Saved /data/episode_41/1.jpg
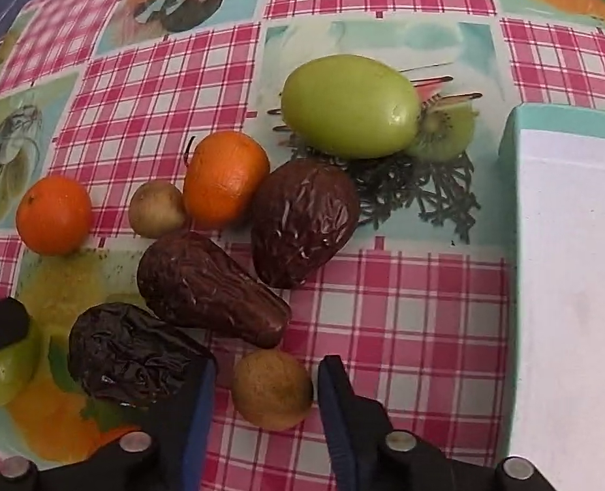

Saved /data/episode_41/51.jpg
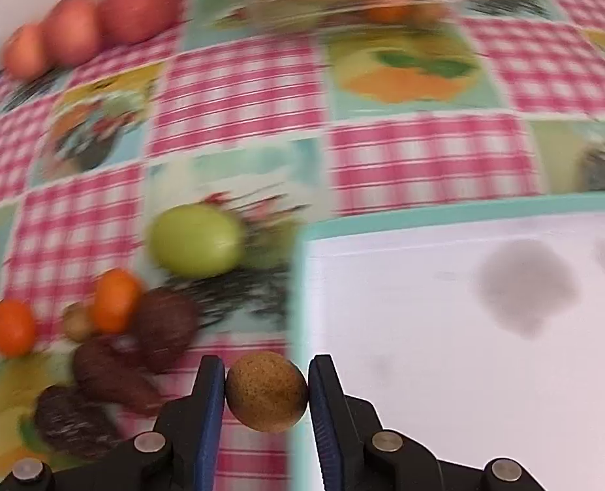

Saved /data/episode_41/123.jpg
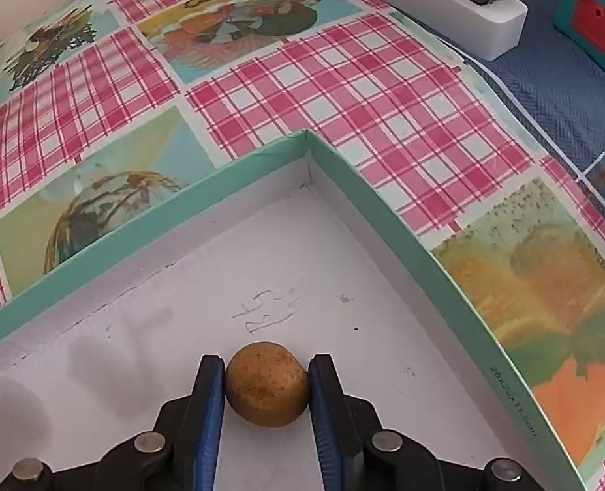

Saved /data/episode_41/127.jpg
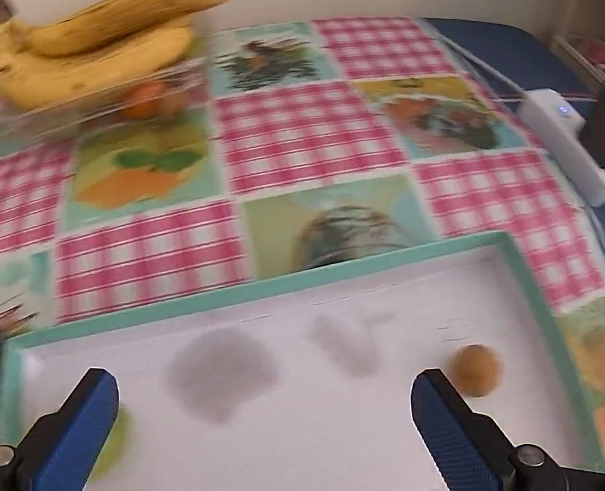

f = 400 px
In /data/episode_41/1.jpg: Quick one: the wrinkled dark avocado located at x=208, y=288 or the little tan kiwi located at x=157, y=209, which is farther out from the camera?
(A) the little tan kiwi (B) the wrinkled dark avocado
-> (A) the little tan kiwi
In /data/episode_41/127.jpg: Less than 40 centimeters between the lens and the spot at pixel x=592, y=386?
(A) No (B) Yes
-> (B) Yes
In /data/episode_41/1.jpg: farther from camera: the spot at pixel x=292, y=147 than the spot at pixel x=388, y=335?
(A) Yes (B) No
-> (A) Yes
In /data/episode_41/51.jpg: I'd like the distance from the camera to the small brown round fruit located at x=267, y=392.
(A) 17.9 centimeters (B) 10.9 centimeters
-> (B) 10.9 centimeters
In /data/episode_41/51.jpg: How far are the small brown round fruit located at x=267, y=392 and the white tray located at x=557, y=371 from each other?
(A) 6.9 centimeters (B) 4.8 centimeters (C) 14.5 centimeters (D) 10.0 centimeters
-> (C) 14.5 centimeters
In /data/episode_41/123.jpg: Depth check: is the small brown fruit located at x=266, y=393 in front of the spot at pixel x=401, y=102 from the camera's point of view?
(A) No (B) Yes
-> (B) Yes
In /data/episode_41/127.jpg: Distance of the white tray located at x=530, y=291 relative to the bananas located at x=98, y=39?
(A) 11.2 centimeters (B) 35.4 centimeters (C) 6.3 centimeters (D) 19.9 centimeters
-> (B) 35.4 centimeters
